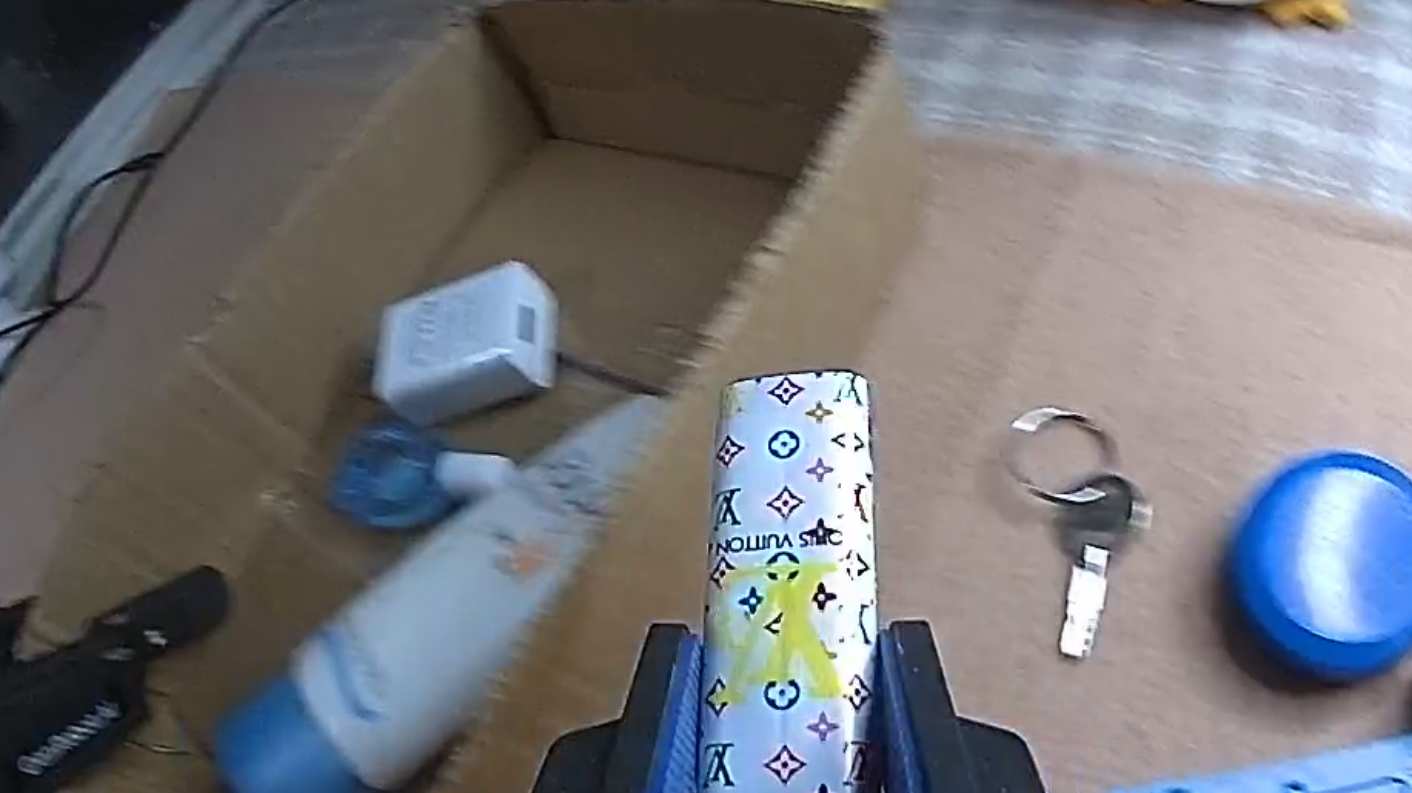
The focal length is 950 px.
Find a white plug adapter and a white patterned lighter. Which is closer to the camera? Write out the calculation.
White plug adapter: at (470, 339), depth ~ 25.5 cm
White patterned lighter: at (793, 616), depth ~ 11.5 cm
Depths: 11.5 < 25.5
Answer: white patterned lighter
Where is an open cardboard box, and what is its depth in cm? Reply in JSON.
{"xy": [829, 200], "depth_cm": 20.1}
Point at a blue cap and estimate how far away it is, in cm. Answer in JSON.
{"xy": [291, 764], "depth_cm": 18.4}
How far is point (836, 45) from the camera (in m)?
0.233
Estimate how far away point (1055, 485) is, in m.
0.214
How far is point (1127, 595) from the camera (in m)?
0.196
